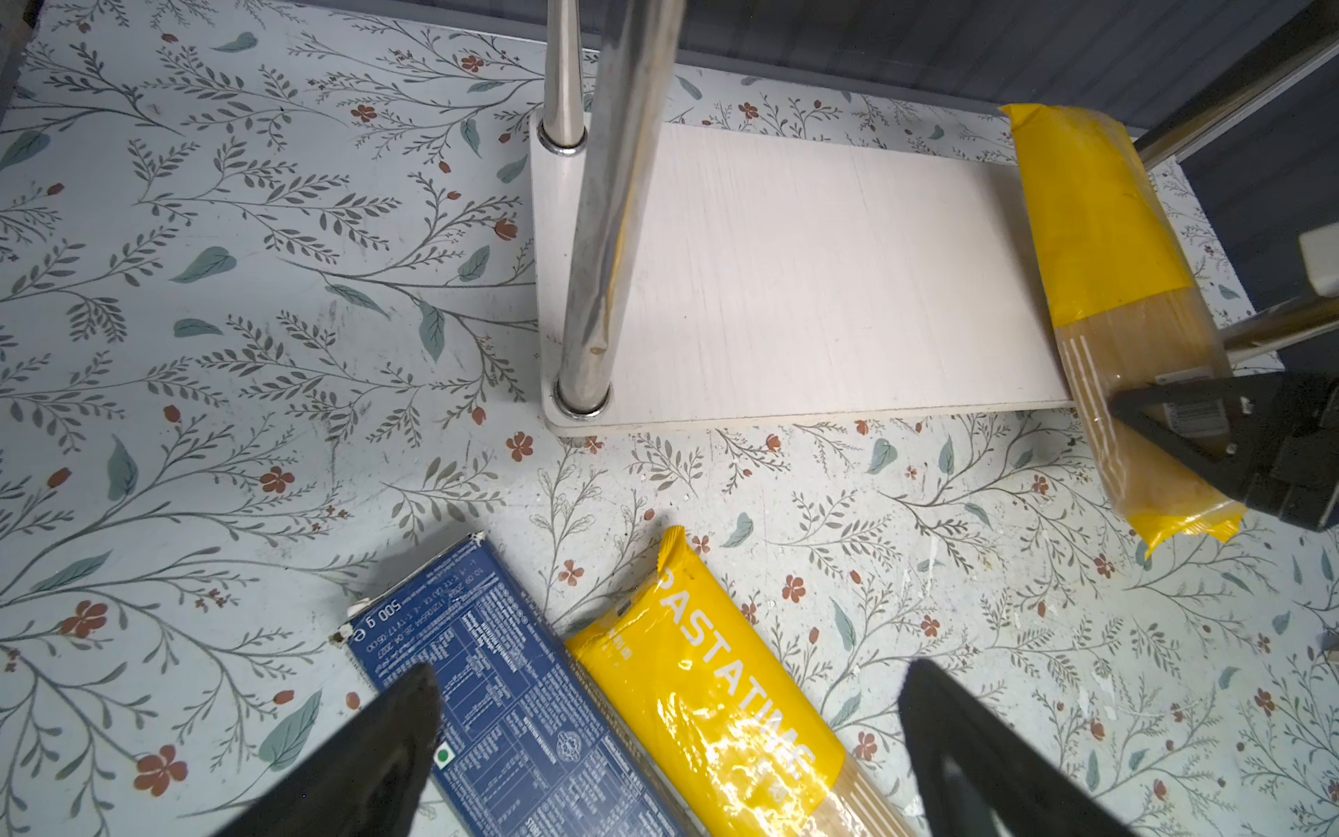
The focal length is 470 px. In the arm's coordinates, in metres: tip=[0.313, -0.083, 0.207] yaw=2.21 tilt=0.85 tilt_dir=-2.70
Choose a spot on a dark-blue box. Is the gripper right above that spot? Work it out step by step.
Dark-blue box: at (508, 710)
Spot straight below the gripper: (592, 641)
Offset right in the image ≈ -0.040 m
Offset up in the image ≈ -0.027 m
Image right, in the arm's axes = (cos(yaw), sin(yaw)) = (cos(2.21), sin(2.21)) = (-0.597, 0.803)
Image up, in the arm's axes = (-sin(yaw), cos(yaw)) = (-0.803, -0.597)
Move = offset right × image right + offset up × image up = -0.040 × (-0.597, 0.803) + (-0.027) × (-0.803, -0.597) = (0.046, -0.016) m
Target = tip + move = (0.313, -0.083) + (0.046, -0.016) = (0.359, -0.099) m
Length of the move = √(0.046² + (-0.016)²) = 0.049 m
Lined up (within 0.02 m)? 0.049 ≥ 0.02, so no
